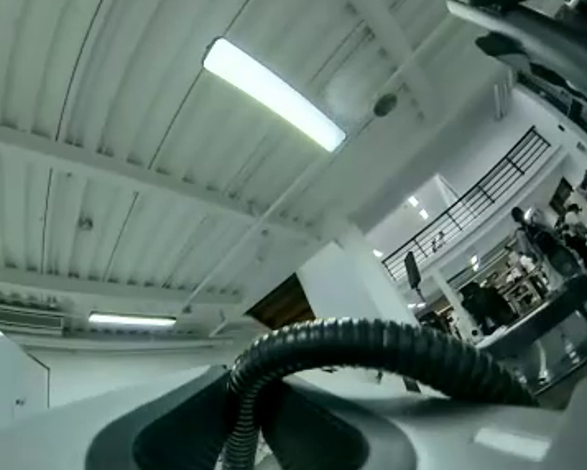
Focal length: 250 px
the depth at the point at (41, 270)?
From the lens, the point at (41, 270) is about 1.83 m away.
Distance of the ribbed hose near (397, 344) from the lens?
The camera's distance to the ribbed hose near (397, 344) comes out to 0.09 m.
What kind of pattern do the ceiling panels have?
Long parallel ridges
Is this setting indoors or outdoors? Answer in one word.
Indoors
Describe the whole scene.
The camera is tilted and looks up at a pale ceiling with beams and lit rectangular lights. A dark, flexible tube arches across the lower part of the view, in front of smooth white and black surfaces. On the right there is an upper level with a dark railing, and a cluttered area with equipment below it.
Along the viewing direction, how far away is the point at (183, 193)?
The distance between the lens and the point at (183, 193) is 1.84 m.
